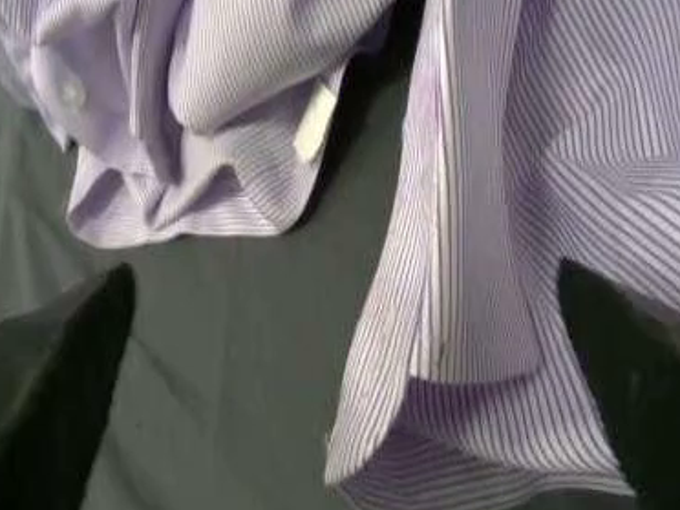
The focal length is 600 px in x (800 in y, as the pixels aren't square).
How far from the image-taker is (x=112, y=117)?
304 millimetres

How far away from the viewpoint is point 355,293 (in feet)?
0.764

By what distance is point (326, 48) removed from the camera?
0.754 feet

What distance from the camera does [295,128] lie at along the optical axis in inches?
10.17

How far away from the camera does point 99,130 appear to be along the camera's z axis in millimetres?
307

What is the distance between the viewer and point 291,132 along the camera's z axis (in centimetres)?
25.9

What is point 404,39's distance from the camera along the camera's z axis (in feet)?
0.850
